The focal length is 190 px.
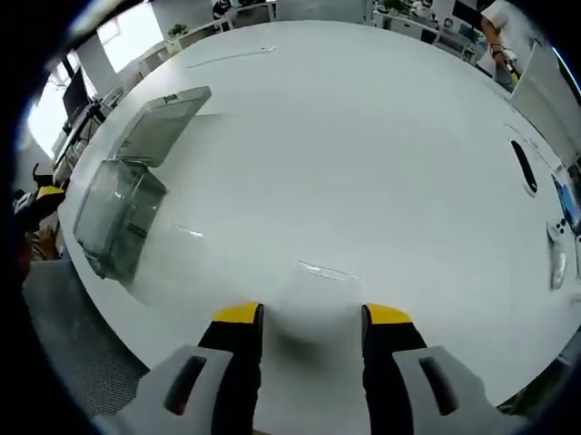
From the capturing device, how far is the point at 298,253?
0.137 metres

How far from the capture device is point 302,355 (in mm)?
109

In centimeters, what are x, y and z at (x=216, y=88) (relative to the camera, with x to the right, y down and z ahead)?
(-15.4, -23.1, 24.6)

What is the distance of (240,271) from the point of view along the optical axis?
134mm

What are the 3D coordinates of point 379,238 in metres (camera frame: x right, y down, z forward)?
(0.057, 0.013, 0.137)

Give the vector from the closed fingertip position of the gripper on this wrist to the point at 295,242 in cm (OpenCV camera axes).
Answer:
(-1.8, -4.0, 1.2)

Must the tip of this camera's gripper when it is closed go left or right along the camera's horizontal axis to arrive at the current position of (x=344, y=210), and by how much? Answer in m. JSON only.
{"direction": "right", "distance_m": 0.019}

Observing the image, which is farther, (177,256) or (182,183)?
(182,183)

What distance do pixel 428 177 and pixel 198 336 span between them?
249 millimetres

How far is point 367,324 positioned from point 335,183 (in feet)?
0.370

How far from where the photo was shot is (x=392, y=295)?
0.396ft

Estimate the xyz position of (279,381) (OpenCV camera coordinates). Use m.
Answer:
(-0.019, 0.116, 0.101)

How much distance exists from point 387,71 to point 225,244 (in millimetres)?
381

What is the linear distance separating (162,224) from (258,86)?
0.763ft

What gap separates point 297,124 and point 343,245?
0.137m

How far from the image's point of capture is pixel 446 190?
0.150 meters

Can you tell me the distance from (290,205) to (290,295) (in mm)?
70

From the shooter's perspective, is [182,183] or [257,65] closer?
[182,183]

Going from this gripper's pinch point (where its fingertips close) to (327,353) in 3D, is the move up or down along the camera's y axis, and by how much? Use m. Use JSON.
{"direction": "down", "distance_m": 0.036}

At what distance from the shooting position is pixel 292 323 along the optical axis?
118 millimetres

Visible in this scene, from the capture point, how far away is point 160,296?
0.414 ft

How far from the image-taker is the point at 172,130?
5.70 inches

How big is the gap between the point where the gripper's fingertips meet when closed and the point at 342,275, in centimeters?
2.3

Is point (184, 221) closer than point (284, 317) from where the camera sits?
No

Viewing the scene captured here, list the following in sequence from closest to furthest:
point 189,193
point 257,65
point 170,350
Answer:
point 170,350
point 189,193
point 257,65

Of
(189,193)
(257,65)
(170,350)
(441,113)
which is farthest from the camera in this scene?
(257,65)

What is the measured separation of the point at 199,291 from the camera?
0.129 m
